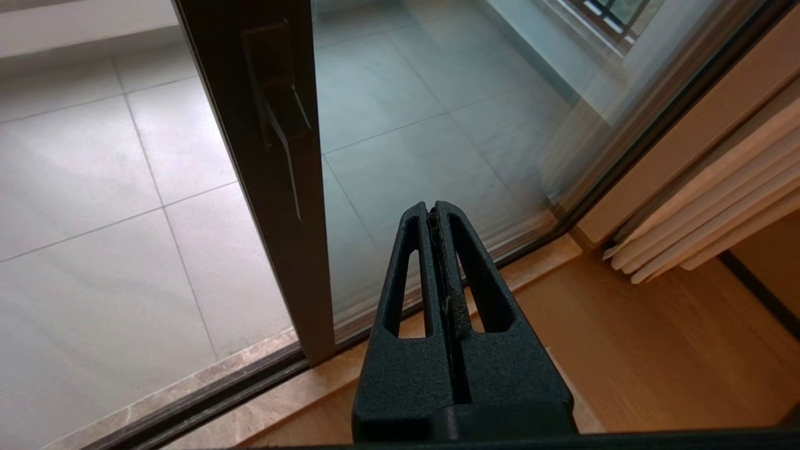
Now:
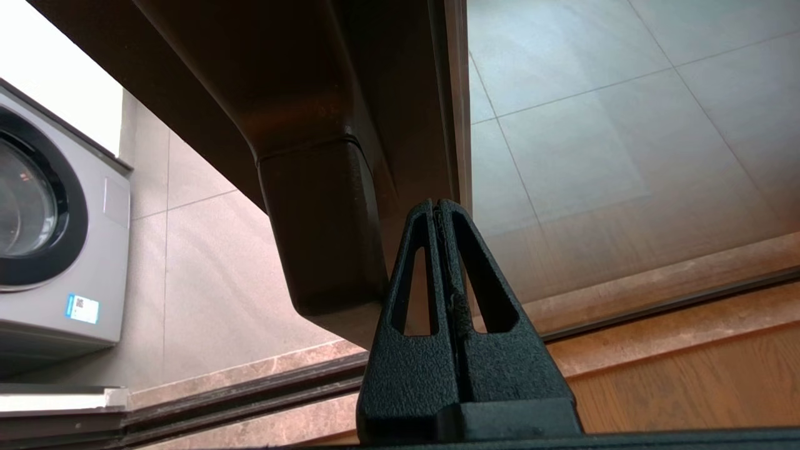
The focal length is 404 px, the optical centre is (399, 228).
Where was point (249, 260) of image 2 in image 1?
[83, 313]
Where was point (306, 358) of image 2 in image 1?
[167, 397]
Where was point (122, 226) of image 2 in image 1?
out of view
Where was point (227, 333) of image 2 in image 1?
[63, 396]
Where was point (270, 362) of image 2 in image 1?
[123, 413]
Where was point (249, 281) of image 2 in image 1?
[86, 335]
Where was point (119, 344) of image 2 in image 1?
out of view
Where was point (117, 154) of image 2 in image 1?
out of view
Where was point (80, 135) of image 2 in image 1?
out of view
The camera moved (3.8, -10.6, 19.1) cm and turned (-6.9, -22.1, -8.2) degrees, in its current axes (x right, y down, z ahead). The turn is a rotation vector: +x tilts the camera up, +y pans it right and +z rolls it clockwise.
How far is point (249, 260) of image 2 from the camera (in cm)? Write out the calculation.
Match in image 1: (83, 313)
Lens distortion: small
With the camera's turn undone = (83, 313) rotated by (6.9, 22.1, 8.2) degrees = (282, 225)
Disparity in y = 225 - 260 = -35 px
Pixels from centre = 225 - 228 = -3 px
Depth = (focal length * move down - pixels from centre * move ahead) / disparity = (404 * (-10.6) - (-3) * 19.1) / (-35) = (-4282.4 - (-57.3)) / (-35) = -4225.1 / (-35) = 120.7 cm
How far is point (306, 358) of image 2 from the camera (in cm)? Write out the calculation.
Match in image 1: (167, 397)
Lens distortion: small
With the camera's turn undone = (167, 397) rotated by (6.9, 22.1, 8.2) degrees = (334, 306)
Disparity in y = 306 - 358 = -52 px
Pixels from centre = 306 - 228 = 78 px
Depth = (focal length * move down - pixels from centre * move ahead) / disparity = (404 * (-10.6) - 78 * 19.1) / (-52) = (-4282.4 - 1489.8) / (-52) = -5772.2 / (-52) = 111.0 cm
